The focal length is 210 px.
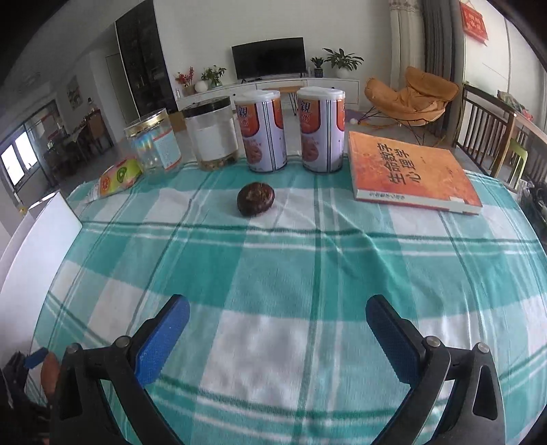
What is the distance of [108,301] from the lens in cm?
18.3

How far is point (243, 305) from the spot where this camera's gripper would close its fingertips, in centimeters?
5.9

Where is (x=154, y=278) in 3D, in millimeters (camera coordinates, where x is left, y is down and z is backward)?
(134, 47, -201)

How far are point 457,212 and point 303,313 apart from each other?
0.826ft

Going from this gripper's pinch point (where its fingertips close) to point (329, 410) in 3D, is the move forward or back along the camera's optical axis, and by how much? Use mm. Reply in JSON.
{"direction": "back", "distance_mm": 22}

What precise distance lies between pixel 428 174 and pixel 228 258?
11.27 inches

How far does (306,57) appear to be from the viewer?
1782mm

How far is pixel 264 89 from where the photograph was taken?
2.06m

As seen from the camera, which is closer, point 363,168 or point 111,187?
point 363,168

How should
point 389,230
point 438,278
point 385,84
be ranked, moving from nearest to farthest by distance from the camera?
point 438,278 < point 389,230 < point 385,84

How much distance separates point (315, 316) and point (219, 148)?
28.8 cm

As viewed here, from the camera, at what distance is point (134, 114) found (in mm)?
2995

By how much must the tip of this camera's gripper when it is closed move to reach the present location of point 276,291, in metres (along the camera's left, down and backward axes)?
(0.002, 0.012, -0.050)

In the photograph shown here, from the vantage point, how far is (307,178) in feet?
0.94

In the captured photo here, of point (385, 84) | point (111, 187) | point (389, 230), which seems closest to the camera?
point (389, 230)

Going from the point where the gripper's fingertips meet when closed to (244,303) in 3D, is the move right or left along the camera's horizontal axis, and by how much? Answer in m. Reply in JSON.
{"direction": "left", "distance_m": 0.029}

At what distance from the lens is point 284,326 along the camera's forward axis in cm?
15.7

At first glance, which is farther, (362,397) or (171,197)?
(171,197)

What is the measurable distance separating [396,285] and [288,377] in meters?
0.12

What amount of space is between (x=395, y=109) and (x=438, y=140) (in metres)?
0.82

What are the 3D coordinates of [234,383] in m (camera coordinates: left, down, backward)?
(0.032, 0.111, -0.128)

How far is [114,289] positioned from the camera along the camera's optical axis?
0.639ft

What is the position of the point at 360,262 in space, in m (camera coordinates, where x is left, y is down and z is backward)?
(-0.079, 0.025, -0.186)

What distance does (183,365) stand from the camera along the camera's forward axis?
0.14 meters

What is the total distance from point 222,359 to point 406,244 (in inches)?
8.10

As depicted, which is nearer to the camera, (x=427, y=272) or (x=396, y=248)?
(x=427, y=272)

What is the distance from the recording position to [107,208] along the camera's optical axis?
32.1 cm
